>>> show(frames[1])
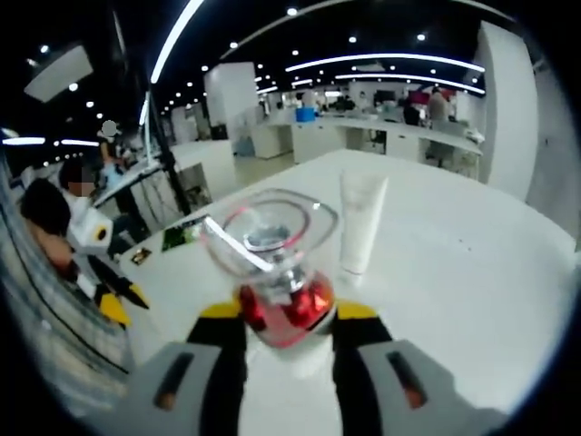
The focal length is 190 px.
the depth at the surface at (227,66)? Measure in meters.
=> Approximately 3.2 meters.
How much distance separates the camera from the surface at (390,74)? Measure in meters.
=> Approximately 3.8 meters.
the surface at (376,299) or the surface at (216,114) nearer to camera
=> The surface at (376,299).
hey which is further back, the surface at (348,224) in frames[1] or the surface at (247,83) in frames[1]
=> The surface at (247,83) in frames[1].
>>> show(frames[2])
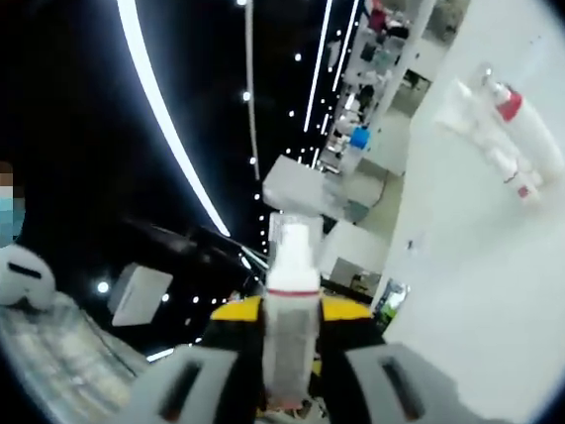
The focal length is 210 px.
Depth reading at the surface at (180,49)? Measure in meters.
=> Approximately 1.5 meters.
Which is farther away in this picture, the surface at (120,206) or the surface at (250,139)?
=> The surface at (250,139).
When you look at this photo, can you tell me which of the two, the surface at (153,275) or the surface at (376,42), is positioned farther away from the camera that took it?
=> The surface at (376,42).
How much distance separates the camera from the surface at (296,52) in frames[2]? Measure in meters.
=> Approximately 3.3 meters.
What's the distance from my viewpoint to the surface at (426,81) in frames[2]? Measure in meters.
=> Approximately 2.0 meters.
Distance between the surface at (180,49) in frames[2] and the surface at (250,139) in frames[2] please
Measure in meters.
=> Approximately 2.3 meters.
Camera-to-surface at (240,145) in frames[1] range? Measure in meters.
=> Approximately 4.1 meters.
